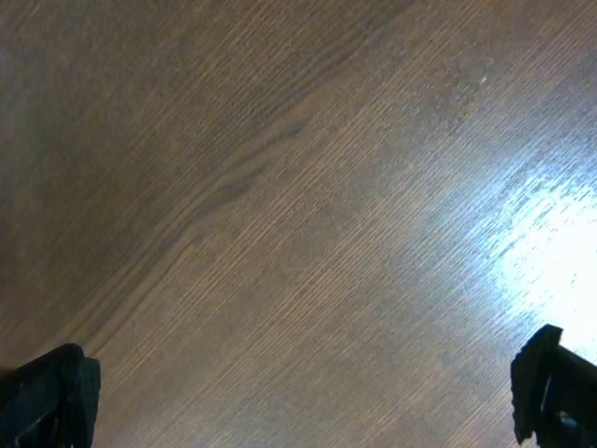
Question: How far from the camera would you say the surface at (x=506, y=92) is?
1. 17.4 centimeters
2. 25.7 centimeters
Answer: 2.

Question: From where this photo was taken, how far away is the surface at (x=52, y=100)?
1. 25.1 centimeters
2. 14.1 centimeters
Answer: 1.

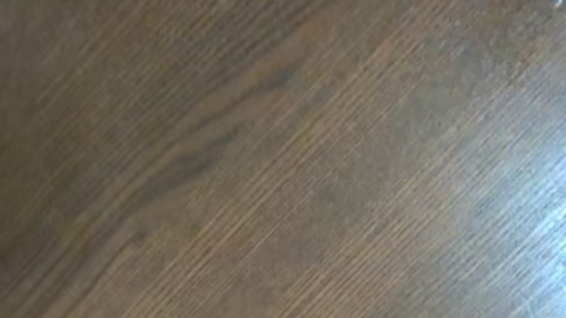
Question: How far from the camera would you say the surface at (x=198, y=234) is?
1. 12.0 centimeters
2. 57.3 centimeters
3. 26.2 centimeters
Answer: 3.

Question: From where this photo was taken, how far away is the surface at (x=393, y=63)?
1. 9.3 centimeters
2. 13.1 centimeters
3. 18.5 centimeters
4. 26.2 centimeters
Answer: 4.

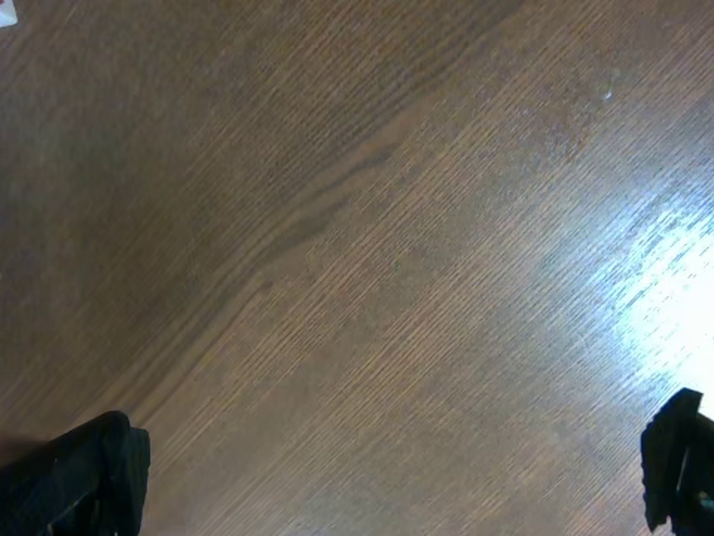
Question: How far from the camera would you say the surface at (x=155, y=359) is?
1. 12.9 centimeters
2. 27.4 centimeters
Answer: 2.

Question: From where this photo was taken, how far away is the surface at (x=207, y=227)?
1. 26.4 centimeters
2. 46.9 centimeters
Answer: 1.

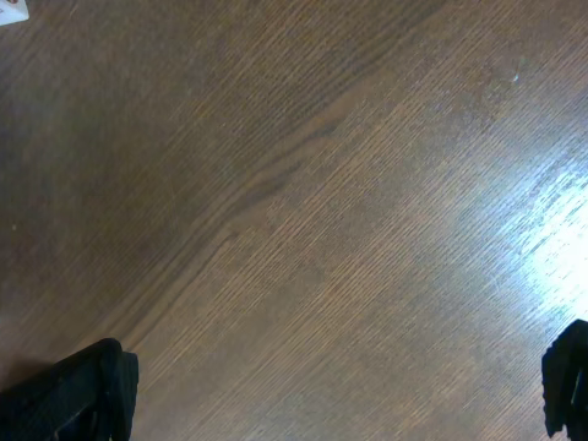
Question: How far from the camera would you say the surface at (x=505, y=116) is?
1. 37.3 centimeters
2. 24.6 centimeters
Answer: 2.

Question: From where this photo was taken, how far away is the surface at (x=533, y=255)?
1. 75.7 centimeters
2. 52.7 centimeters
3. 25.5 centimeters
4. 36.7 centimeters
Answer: 3.

